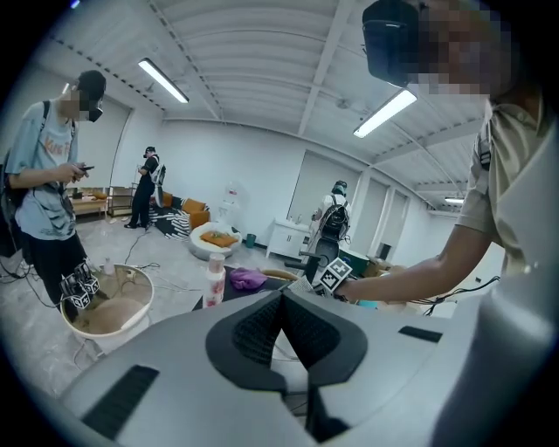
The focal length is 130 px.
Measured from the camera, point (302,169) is 2.96 m away.
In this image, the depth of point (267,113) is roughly 2.23 m.
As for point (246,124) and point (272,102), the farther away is point (246,124).
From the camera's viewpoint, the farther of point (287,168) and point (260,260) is point (287,168).
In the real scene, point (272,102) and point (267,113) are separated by 0.39 m, point to point.
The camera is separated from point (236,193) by 2.66 m.
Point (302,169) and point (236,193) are 1.61 m apart.
